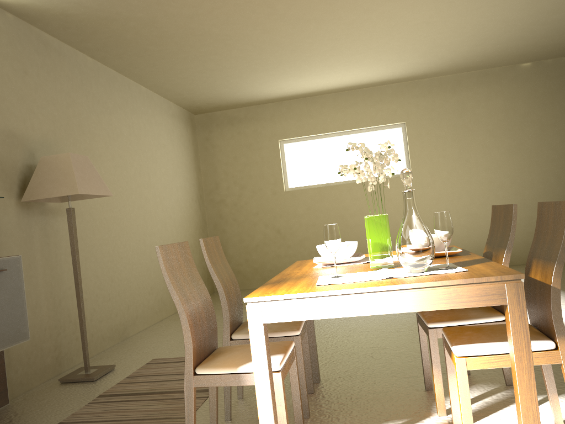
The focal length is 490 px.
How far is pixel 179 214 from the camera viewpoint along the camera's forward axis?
23.1 ft

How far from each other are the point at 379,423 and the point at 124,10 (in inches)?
147

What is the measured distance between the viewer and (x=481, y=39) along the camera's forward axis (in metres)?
6.00

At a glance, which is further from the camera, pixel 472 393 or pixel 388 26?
pixel 388 26

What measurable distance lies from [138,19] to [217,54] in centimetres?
124

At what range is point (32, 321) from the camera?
3.83 meters

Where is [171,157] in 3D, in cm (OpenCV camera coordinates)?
(-159, -78, 699)

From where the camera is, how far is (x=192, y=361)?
6.97 ft

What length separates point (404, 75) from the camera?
23.7ft

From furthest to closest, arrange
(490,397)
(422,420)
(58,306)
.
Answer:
(58,306)
(490,397)
(422,420)

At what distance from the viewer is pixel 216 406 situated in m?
2.44

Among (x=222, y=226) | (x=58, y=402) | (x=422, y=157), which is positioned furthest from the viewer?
(x=222, y=226)

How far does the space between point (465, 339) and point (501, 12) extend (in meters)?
4.38

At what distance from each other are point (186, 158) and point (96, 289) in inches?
128

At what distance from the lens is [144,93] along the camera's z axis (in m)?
6.35

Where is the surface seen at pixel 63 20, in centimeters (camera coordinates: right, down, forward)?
(-189, -165, 423)

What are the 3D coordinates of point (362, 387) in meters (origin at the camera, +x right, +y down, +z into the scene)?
(0.49, 1.07, 2.99)

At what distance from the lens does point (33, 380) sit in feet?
12.4

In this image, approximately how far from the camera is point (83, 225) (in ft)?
15.3

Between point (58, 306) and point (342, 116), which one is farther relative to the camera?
point (342, 116)

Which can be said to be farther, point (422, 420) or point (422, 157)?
point (422, 157)

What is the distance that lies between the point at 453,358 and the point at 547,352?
13.8 inches

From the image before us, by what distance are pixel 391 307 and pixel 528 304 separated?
0.85 meters
